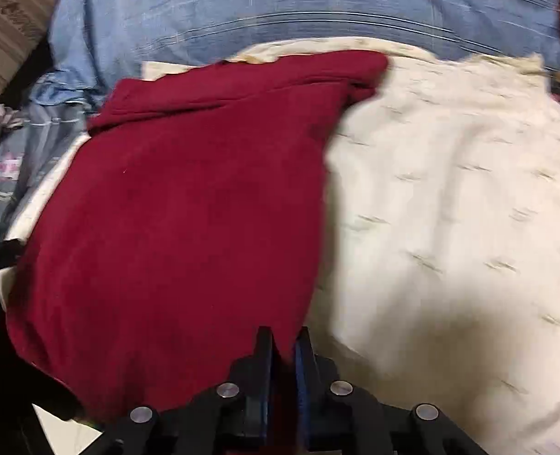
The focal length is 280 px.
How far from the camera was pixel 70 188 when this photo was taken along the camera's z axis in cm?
23.5

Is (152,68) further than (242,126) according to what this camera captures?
Yes

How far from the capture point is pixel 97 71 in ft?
1.644

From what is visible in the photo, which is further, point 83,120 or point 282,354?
point 83,120

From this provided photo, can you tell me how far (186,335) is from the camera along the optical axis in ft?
0.398

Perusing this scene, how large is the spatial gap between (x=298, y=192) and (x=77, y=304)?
0.151 metres

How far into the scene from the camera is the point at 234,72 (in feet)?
0.977

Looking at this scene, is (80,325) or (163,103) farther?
(163,103)

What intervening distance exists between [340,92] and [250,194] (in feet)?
0.443

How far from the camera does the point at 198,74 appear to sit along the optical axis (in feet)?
1.050

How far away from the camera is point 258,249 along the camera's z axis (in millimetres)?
140

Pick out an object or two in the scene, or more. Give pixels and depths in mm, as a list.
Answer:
- dark red garment (182, 222): 161 mm

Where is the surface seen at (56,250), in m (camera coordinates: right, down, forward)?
(-0.178, 0.012, 0.174)

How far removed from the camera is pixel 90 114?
0.529 meters

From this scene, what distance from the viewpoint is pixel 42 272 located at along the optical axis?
167 mm

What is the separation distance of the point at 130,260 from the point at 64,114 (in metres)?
0.620

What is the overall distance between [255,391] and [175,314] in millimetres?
71

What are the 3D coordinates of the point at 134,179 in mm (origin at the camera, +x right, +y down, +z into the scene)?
(-115, -41, 201)
